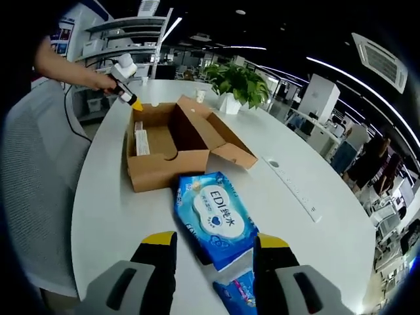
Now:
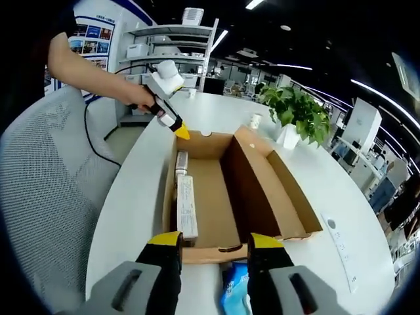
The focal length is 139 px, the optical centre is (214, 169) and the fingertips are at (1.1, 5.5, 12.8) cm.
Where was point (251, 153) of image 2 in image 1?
[192, 116]
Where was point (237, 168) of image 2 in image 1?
[181, 129]
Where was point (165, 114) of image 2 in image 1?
[124, 92]
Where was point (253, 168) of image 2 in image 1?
[194, 125]
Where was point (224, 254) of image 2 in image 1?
[169, 164]
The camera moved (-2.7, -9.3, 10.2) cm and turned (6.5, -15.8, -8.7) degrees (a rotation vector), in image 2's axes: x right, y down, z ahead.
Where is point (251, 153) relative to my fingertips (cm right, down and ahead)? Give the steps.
In image 1: (192, 116)
Lens distortion: too large to triangulate
Depth ≈ 34.1 cm
Right of the camera ≈ 9.3 cm
Down from the camera ≈ -3.9 cm
Offset = (right, down, depth) − fingertips = (9.3, -3.9, 34.1) − (1.1, 5.5, 12.8) = (8.2, -9.4, 21.3) cm
If I closed now, would that point be between the fingertips? no
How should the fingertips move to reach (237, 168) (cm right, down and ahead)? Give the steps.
In image 1: (181, 129)
Lens distortion: too large to triangulate
Depth ≈ 31.9 cm
Right of the camera ≈ 5.2 cm
Down from the camera ≈ -0.1 cm
Offset = (right, down, depth) − fingertips = (5.2, -0.1, 31.9) − (1.1, 5.5, 12.8) = (4.1, -5.6, 19.1) cm
If I closed now, would that point be between the fingertips? no
